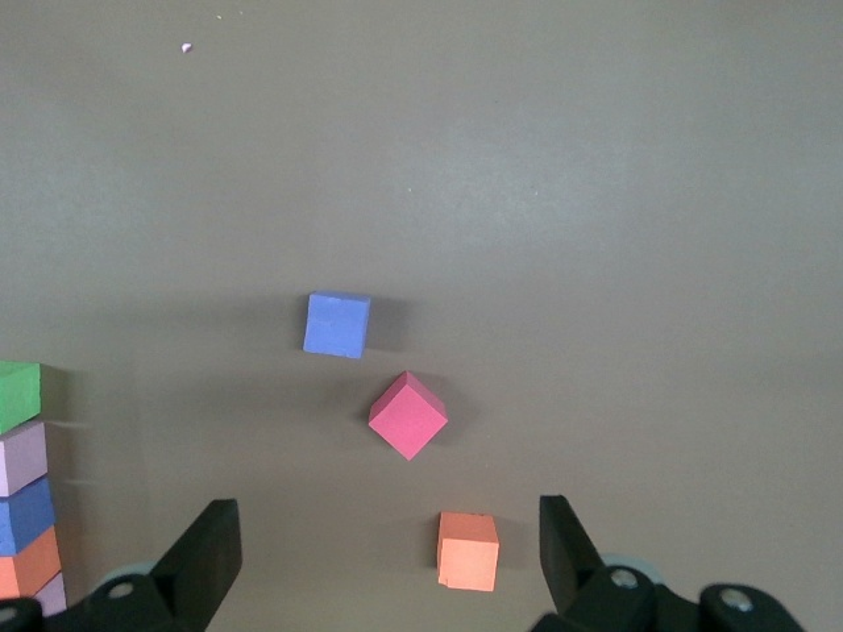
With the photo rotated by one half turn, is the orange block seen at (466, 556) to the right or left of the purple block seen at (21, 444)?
left
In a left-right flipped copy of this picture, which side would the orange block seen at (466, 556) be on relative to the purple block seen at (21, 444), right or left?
left
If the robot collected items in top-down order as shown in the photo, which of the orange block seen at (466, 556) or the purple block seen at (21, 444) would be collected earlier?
the purple block
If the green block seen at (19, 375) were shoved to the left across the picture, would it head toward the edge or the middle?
the edge
